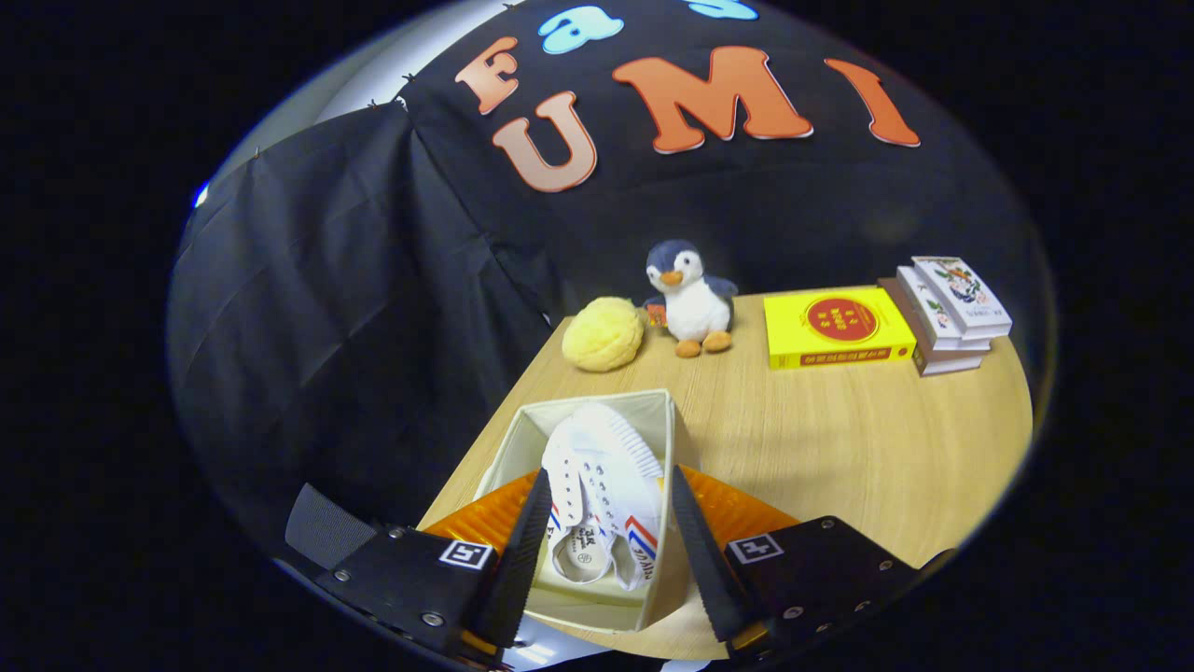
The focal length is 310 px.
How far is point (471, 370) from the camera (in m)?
1.065
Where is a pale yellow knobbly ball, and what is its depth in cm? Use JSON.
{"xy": [603, 333], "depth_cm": 56.3}
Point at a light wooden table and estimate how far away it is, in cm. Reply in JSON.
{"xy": [839, 448], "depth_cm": 29.2}
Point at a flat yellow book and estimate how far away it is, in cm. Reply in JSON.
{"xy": [835, 327], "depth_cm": 41.2}
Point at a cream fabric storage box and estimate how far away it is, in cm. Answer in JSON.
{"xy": [653, 411], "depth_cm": 30.7}
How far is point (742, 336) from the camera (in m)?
0.535
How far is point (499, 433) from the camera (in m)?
0.582
